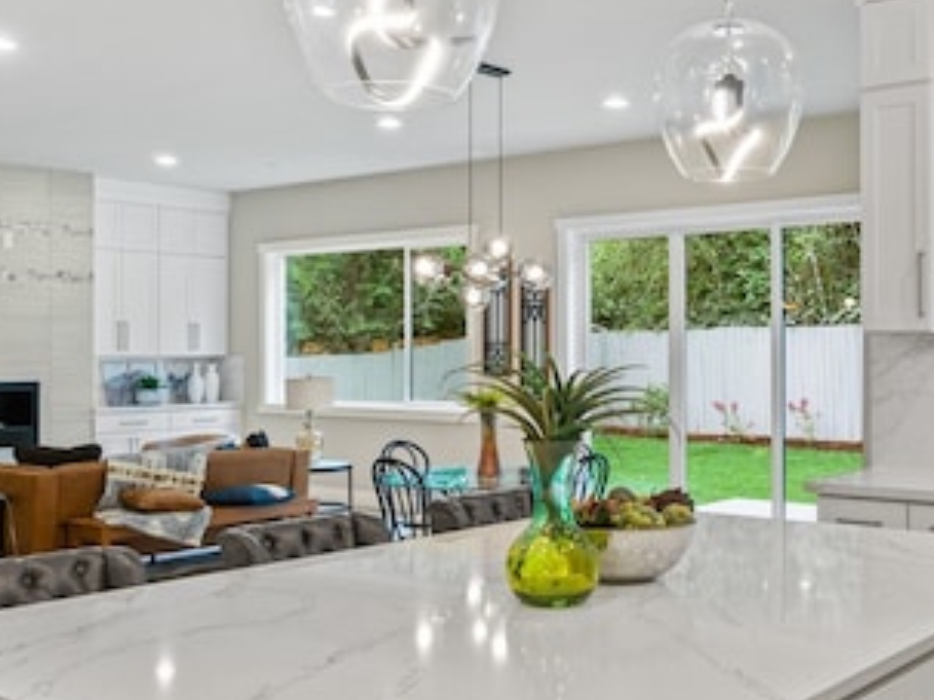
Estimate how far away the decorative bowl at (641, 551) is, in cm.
221.7
